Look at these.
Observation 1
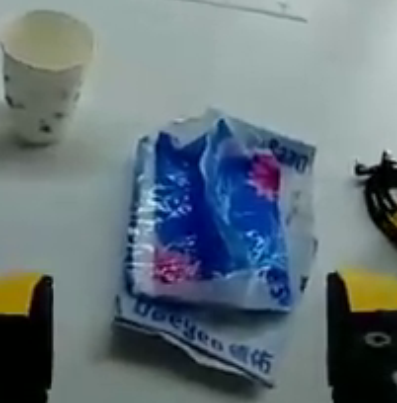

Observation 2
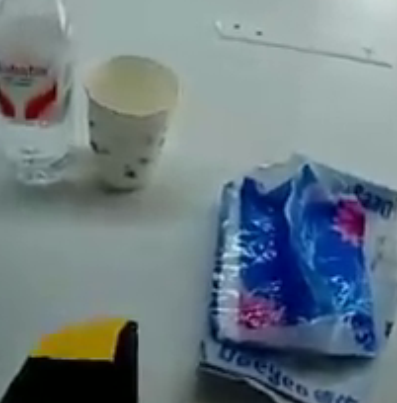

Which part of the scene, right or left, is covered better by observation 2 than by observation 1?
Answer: left
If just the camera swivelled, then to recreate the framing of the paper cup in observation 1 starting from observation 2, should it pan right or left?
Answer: right
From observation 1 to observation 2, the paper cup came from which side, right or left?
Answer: left
